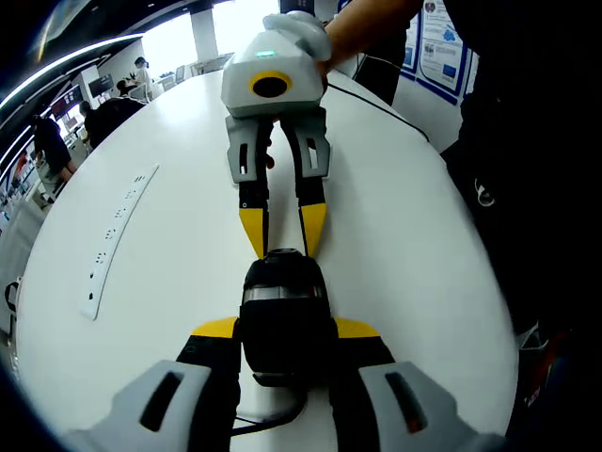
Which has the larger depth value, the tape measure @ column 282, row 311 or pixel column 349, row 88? pixel column 349, row 88
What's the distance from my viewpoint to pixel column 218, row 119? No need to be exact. 42 cm
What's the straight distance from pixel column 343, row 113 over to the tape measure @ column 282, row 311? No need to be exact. 47 cm
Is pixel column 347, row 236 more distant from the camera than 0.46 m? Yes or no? no
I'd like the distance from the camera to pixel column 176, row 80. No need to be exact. 311 cm
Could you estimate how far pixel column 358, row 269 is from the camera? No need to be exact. 18 cm
